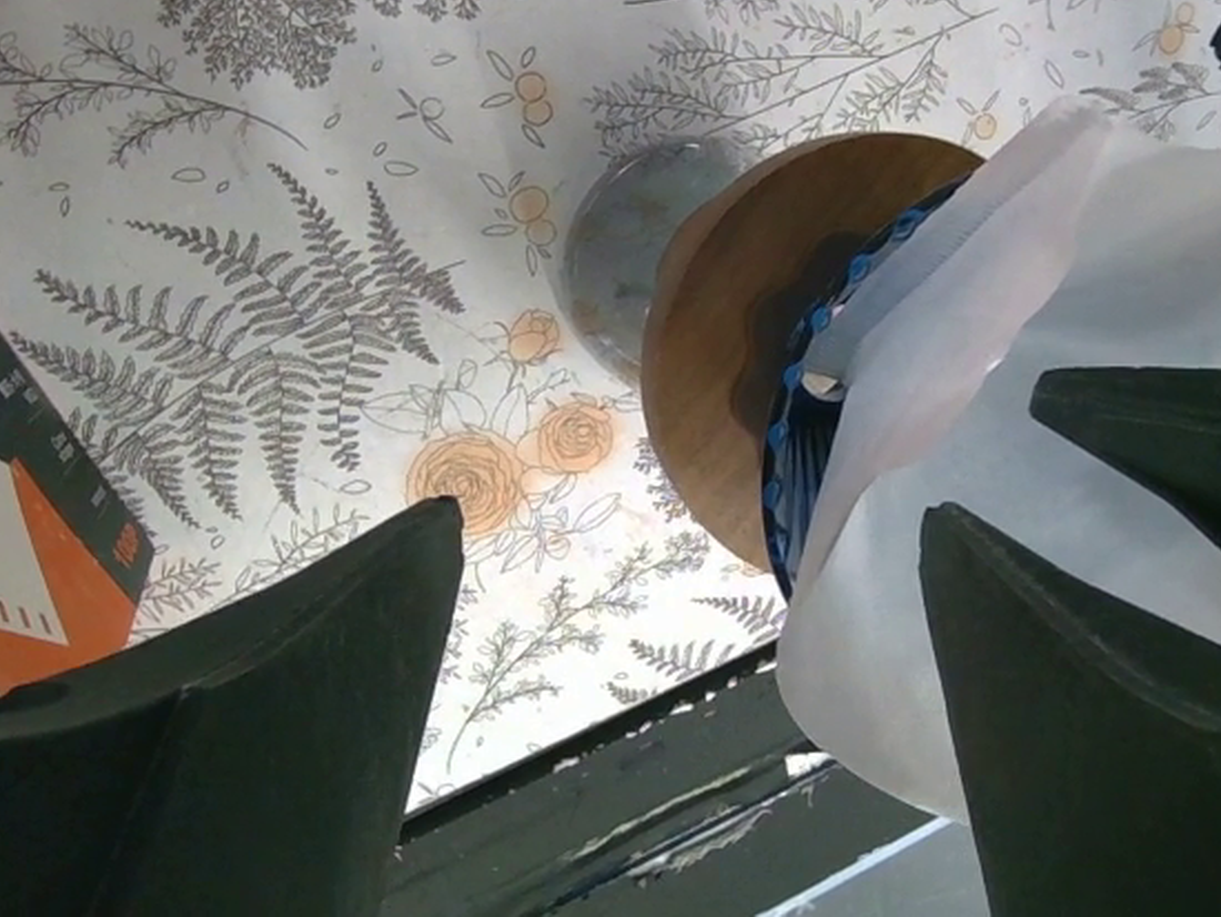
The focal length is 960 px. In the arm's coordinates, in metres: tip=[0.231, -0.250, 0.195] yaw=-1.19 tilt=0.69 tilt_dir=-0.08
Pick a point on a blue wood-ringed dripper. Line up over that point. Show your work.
Blue wood-ringed dripper: at (738, 363)
Going straight down, the gripper lands at: (503, 313)
Gap right in the image: about 0.025 m
Gap up in the image: about 0.012 m (measured in the arm's xy plane; from this camera angle, the point appears below the landing spot)
Image right, in the arm's axes = (cos(yaw), sin(yaw)) = (cos(-1.19), sin(-1.19)) = (0.372, -0.928)
Image up, in the arm's axes = (-sin(yaw), cos(yaw)) = (0.928, 0.372)
Move = gap right * image right + gap up * image up = 0.025 * (0.372, -0.928) + 0.012 * (0.928, 0.372) = (0.020, -0.019) m
Goal = tip + move = (0.231, -0.250) + (0.020, -0.019) = (0.251, -0.269) m
Distance to move = sqrt(0.020^2 + (-0.019)^2) = 0.028 m
Lined up before the move (within 0.02 m)? 0.028 >= 0.02, so no
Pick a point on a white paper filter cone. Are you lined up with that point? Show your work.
White paper filter cone: at (1182, 340)
Going straight down, the gripper lands at: (503, 313)
Gap right in the image: about 0.070 m
Gap up in the image: about 0.028 m (measured in the arm's xy plane; from this camera angle, the point appears below the landing spot)
Image right, in the arm's axes = (cos(yaw), sin(yaw)) = (cos(-1.19), sin(-1.19)) = (0.372, -0.928)
Image up, in the arm's axes = (-sin(yaw), cos(yaw)) = (0.928, 0.372)
Move = gap right * image right + gap up * image up = 0.070 * (0.372, -0.928) + 0.028 * (0.928, 0.372) = (0.052, -0.055) m
Goal = tip + move = (0.231, -0.250) + (0.052, -0.055) = (0.283, -0.305) m
Distance to move = sqrt(0.052^2 + (-0.055)^2) = 0.076 m
Lined up (within 0.02 m)? 0.076 >= 0.02, so no
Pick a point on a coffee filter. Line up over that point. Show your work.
Coffee filter: at (1137, 296)
Going straight down, the gripper lands at: (503, 313)
Gap right in the image: about 0.058 m
Gap up in the image: about 0.035 m
Image right, in the arm's axes = (cos(yaw), sin(yaw)) = (cos(-1.19), sin(-1.19)) = (0.372, -0.928)
Image up, in the arm's axes = (-sin(yaw), cos(yaw)) = (0.928, 0.372)
Move = gap right * image right + gap up * image up = 0.058 * (0.372, -0.928) + 0.035 * (0.928, 0.372) = (0.054, -0.041) m
Goal = tip + move = (0.231, -0.250) + (0.054, -0.041) = (0.285, -0.291) m
Distance to move = sqrt(0.054^2 + (-0.041)^2) = 0.068 m
Lined up before the move (within 0.02 m)? 0.068 >= 0.02, so no
